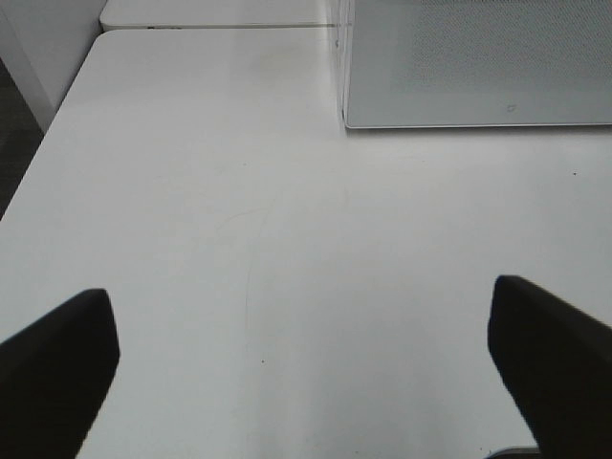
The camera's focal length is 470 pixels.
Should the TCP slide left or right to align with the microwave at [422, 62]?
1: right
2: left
1

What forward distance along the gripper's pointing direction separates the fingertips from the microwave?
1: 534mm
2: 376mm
2

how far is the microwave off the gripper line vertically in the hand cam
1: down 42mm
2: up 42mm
2

